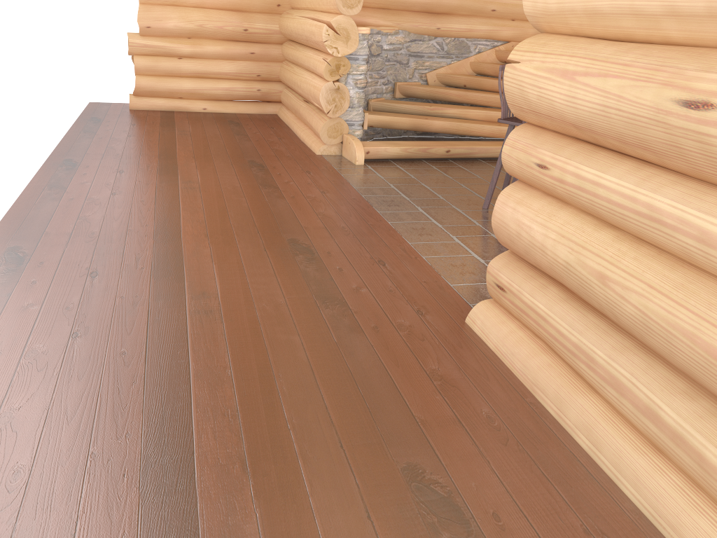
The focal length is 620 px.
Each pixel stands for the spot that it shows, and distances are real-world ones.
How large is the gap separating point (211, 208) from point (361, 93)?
3019mm

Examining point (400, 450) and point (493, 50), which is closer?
point (400, 450)

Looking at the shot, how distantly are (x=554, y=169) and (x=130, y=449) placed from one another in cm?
223

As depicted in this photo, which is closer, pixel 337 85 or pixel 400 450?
pixel 400 450

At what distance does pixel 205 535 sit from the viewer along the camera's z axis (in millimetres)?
2088

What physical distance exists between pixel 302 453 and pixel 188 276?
1.90 metres

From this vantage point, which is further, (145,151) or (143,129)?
(143,129)

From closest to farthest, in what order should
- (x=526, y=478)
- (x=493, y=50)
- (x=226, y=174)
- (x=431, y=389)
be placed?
(x=526, y=478) → (x=431, y=389) → (x=226, y=174) → (x=493, y=50)

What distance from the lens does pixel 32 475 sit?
2289 millimetres

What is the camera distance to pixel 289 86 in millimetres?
9570

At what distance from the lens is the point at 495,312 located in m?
3.55

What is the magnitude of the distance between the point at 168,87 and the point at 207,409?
26.8ft

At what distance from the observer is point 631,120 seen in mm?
2394

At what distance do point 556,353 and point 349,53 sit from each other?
5219 mm

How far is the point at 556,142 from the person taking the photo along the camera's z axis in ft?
9.88

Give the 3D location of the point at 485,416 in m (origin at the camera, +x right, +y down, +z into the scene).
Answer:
(0.58, 0.67, 2.83)

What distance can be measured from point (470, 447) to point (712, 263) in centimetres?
118

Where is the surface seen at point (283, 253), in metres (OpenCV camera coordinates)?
(-0.55, -0.12, 4.54)

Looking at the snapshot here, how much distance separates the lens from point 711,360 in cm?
205

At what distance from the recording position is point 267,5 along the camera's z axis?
972 cm

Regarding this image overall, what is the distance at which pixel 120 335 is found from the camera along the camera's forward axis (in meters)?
3.28

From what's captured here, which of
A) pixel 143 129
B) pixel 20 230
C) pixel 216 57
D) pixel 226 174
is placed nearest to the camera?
pixel 20 230

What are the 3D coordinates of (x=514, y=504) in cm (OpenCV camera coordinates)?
(59, 88, 233)
